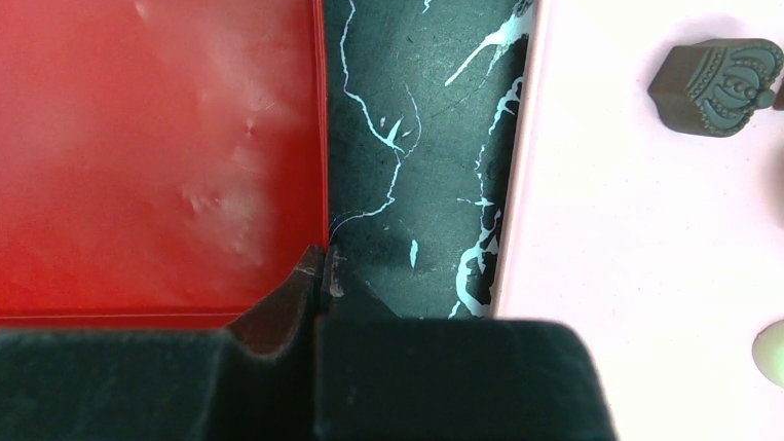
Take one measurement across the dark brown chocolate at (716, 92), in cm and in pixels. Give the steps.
True size: about 2.5 cm
Opposite edges: (716, 39), (716, 136)
Apparent size = 136 - 39 = 97 px
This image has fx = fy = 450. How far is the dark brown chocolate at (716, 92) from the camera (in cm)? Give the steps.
Depth = focal length * true size / apparent size = 450 * 2.5 / 97 = 11.6 cm
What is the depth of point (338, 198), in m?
0.15
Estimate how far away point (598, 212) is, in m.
0.14
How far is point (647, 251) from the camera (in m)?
0.15
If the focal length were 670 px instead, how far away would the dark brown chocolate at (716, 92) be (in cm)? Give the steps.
Depth = focal length * true size / apparent size = 670 * 2.5 / 97 = 17.3 cm
